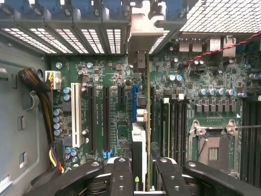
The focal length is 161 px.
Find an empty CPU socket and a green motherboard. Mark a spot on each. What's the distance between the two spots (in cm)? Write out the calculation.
Empty CPU socket: at (212, 149), depth ≈ 23.9 cm
Green motherboard: at (106, 102), depth ≈ 22.0 cm
Gap in the image plane ≈ 17.1 cm
Depth gap = 23.9 − 22.0 = 1.9 cm
Straight-line distance = √(gap in the image plane² + depth gap²) = √(17.1² + 1.9²) = 17.2 cm
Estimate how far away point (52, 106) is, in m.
0.220
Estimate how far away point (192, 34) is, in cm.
20.0
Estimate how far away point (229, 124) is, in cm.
23.9
